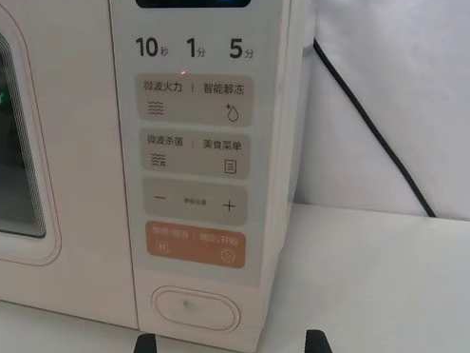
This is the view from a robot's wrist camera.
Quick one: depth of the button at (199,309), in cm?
23.2 cm

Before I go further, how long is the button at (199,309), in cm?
5.7 cm

